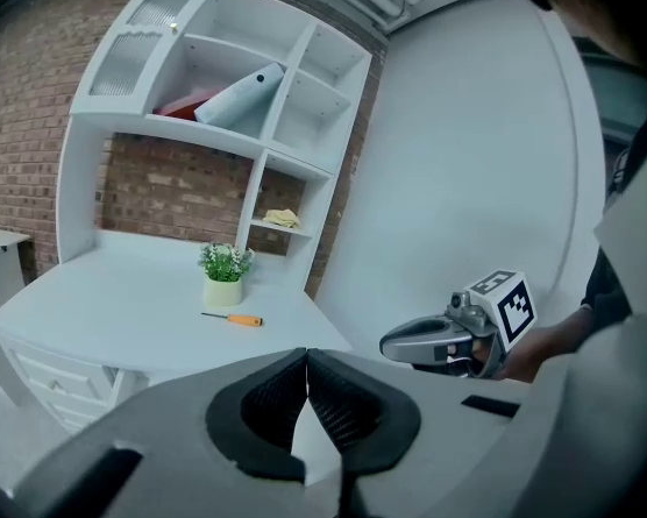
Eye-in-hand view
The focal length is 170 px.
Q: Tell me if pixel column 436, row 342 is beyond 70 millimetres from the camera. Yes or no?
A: Yes
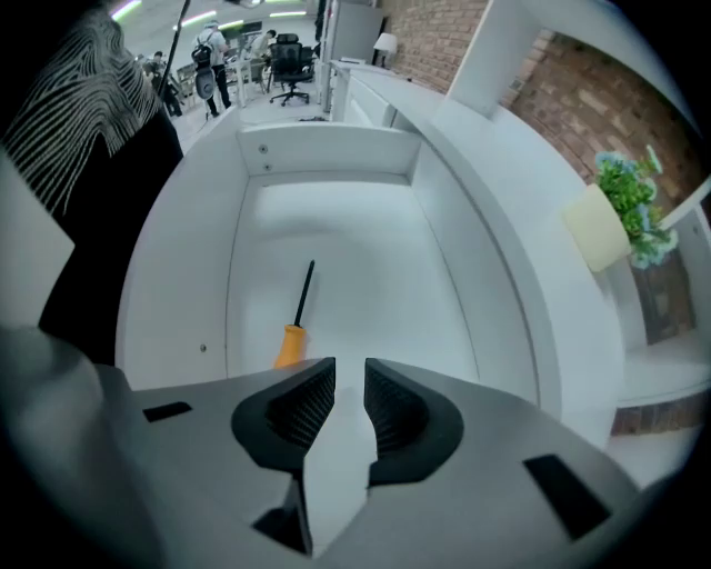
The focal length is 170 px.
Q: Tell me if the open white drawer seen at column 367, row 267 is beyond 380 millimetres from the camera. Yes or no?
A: No
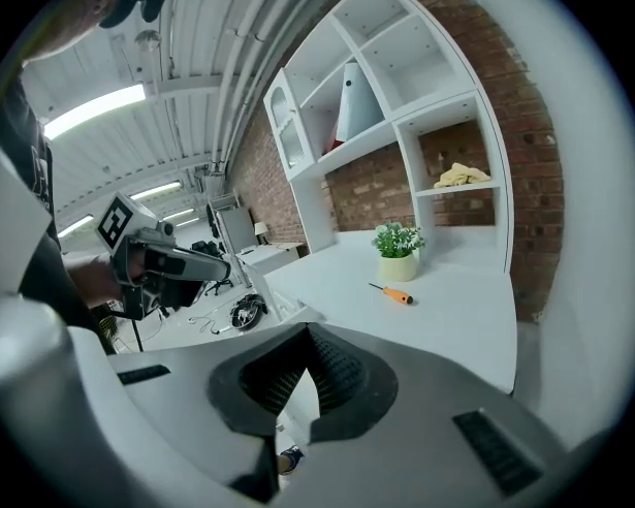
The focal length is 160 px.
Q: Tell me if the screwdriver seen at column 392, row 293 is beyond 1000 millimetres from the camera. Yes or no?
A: No
